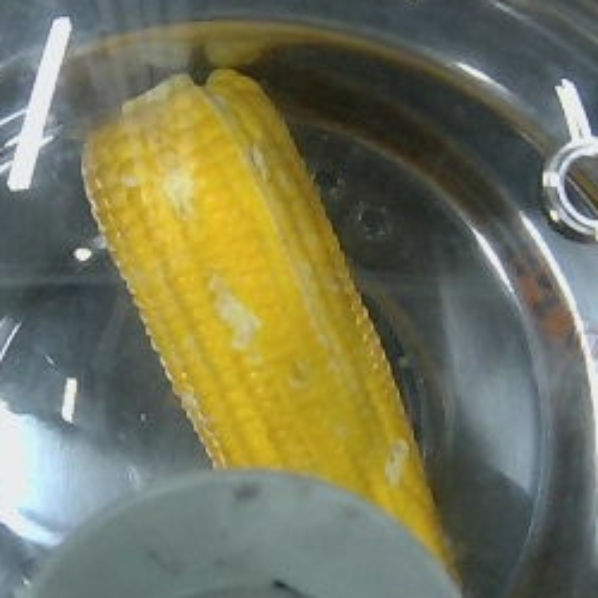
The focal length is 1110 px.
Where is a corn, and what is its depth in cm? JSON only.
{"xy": [206, 204], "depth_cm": 24.6}
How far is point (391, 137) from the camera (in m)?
0.267
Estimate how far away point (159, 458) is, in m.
0.307
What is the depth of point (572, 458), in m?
0.275
